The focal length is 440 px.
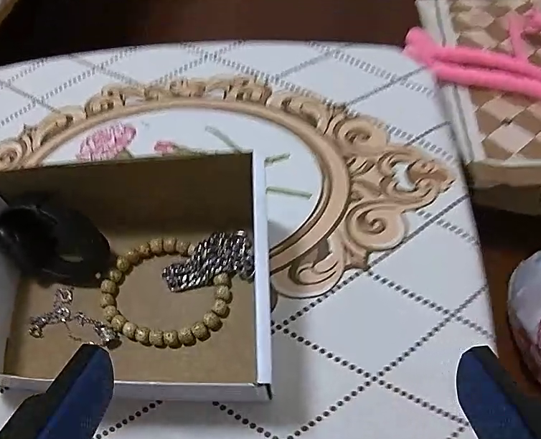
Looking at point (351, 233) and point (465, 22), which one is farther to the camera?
point (465, 22)

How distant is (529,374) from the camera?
0.622 m

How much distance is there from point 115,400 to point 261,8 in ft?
3.788

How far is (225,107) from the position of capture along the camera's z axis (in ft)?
1.125

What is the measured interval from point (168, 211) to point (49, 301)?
10.2 cm

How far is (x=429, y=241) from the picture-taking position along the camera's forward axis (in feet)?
0.918

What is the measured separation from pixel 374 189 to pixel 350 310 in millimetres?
89

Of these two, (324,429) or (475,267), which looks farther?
(475,267)

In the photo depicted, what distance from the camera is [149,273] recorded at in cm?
27.3

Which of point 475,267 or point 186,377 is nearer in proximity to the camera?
point 186,377

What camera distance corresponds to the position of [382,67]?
1.191 feet

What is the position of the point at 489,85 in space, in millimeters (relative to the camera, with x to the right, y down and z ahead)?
(370, -229, 662)

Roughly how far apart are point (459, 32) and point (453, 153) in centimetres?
55.6

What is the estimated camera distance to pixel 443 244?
27.9 centimetres

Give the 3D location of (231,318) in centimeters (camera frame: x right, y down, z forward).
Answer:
(-2.3, 5.8, 25.8)

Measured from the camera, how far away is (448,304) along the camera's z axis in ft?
0.848

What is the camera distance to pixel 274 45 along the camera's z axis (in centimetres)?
37.9
